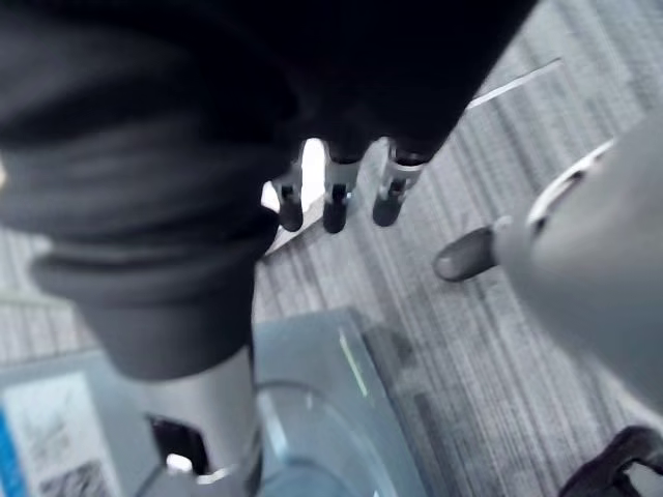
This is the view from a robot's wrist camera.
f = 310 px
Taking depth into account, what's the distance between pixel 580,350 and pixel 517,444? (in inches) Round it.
About 20 inches, straight-line.
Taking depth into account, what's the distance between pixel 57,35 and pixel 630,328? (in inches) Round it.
About 6 inches, straight-line.
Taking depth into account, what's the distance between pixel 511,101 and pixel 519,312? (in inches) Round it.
About 14 inches, straight-line.
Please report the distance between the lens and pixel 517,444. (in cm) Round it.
It's about 50 centimetres away.
